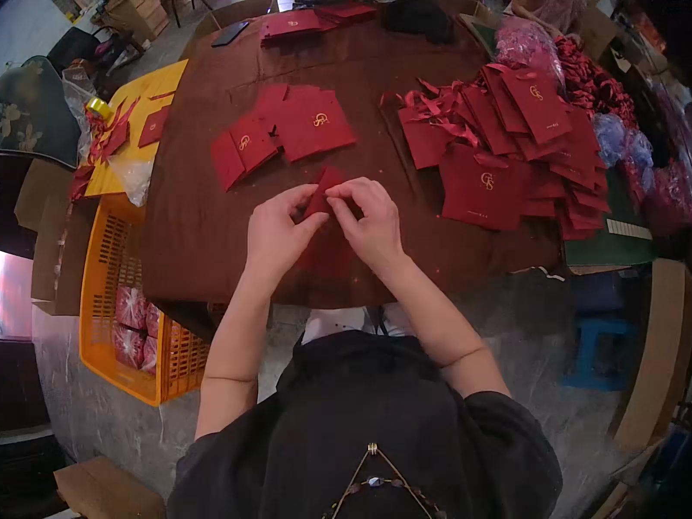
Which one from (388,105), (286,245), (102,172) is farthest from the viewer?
(102,172)

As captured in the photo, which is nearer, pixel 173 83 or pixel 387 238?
pixel 387 238

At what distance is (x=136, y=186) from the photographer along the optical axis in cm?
54.3

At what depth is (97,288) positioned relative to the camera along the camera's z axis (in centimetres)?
65.1

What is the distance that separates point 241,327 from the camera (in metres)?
0.306

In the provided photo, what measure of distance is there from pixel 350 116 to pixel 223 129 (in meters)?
0.288

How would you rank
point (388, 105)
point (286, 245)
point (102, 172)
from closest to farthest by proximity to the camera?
1. point (286, 245)
2. point (388, 105)
3. point (102, 172)

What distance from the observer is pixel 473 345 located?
35.3cm

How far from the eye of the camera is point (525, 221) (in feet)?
1.439

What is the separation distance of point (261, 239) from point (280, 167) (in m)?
0.259

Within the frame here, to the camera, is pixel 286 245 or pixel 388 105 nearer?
pixel 286 245

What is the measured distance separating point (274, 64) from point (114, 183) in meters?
0.602

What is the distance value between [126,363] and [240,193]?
2.571 ft

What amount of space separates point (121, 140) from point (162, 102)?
0.659 ft

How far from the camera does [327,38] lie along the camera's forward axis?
57.0 cm

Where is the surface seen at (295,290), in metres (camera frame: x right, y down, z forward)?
(-0.094, 0.058, 0.488)

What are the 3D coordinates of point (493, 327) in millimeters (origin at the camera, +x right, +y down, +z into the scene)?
(570, 256, 880)

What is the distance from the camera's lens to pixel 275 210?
286mm

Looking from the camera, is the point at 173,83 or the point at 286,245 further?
the point at 173,83

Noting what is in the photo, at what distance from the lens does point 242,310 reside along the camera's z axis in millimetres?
299

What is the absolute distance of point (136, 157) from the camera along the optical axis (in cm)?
55.1

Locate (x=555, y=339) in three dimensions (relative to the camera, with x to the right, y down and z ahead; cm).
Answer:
(87.1, 31.9, 80.2)

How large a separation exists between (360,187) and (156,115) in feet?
2.491
